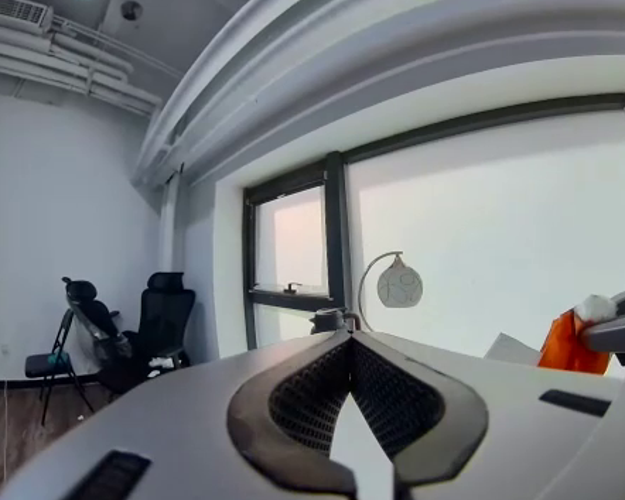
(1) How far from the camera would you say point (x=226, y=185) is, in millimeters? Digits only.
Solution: 1676
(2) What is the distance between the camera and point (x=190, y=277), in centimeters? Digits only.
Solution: 193
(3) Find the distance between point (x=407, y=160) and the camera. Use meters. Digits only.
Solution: 1.01
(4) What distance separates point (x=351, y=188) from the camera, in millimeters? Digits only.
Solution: 1238
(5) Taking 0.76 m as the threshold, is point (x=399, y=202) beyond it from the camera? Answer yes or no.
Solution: Yes.
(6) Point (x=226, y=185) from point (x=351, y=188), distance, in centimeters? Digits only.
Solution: 104
